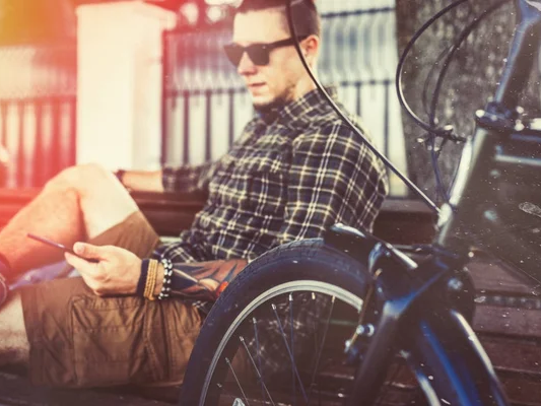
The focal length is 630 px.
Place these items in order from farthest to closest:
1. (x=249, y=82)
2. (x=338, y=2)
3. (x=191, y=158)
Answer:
(x=191, y=158) > (x=338, y=2) > (x=249, y=82)

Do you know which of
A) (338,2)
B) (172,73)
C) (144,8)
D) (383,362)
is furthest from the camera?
(172,73)

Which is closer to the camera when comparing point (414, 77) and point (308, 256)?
point (308, 256)

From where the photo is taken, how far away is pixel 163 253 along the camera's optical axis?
1.84 meters

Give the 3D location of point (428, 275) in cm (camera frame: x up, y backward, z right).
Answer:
(-11, -97, 24)

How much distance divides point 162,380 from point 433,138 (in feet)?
3.03

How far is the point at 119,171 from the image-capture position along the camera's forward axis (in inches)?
88.9

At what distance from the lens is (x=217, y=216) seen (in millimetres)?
1780

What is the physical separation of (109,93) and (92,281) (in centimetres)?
145

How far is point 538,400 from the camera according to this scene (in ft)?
4.60

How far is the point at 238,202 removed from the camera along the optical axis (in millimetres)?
1736

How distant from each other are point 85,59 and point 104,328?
49.4 inches

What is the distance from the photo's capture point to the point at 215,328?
1.21 m

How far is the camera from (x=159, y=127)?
5.67 metres

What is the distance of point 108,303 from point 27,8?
1455 mm

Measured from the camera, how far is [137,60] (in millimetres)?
3433

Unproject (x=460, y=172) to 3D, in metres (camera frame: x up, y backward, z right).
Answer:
(0.05, -1.01, 0.30)

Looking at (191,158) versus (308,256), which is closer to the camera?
(308,256)

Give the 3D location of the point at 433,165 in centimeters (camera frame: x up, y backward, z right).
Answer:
(6, -110, 28)

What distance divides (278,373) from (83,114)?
52.2 inches

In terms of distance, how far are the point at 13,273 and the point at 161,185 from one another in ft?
2.11

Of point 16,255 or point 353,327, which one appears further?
point 16,255

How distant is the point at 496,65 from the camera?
4.68 feet
